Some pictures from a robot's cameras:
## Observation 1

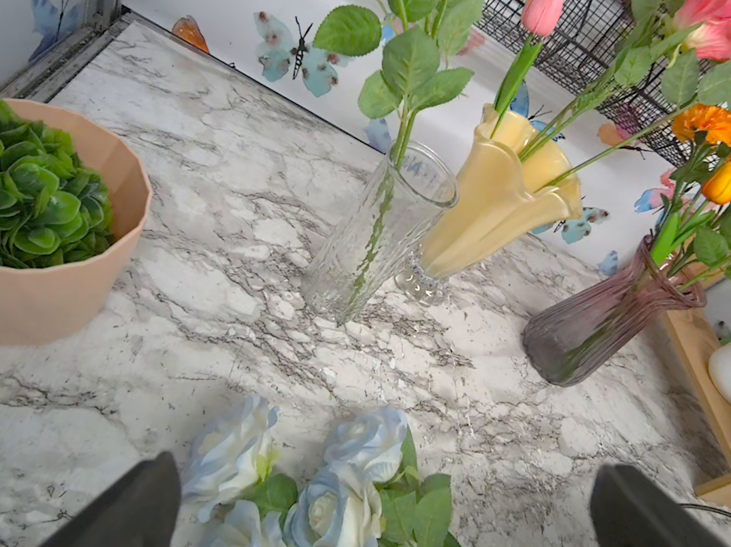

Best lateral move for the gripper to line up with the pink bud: right.
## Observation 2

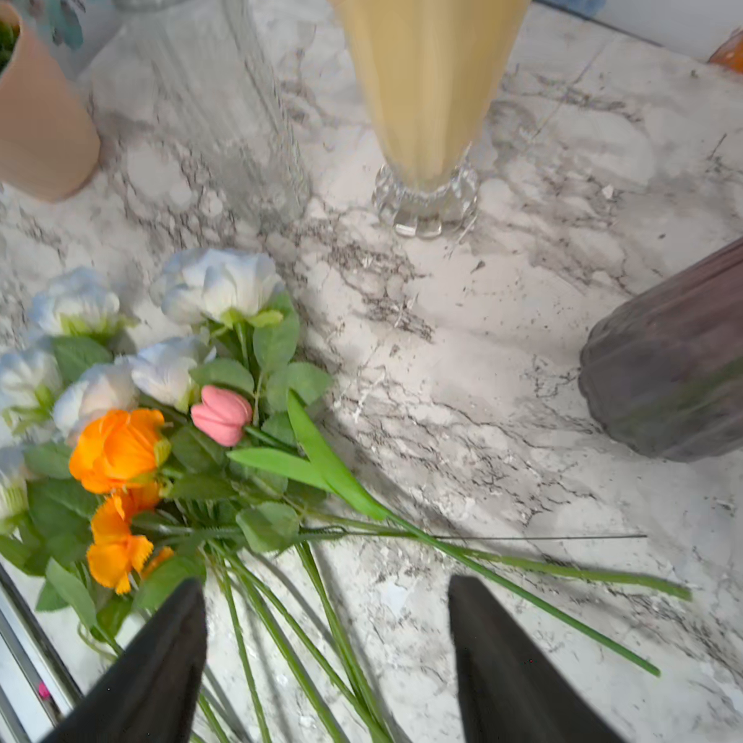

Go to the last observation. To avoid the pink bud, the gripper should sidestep right.
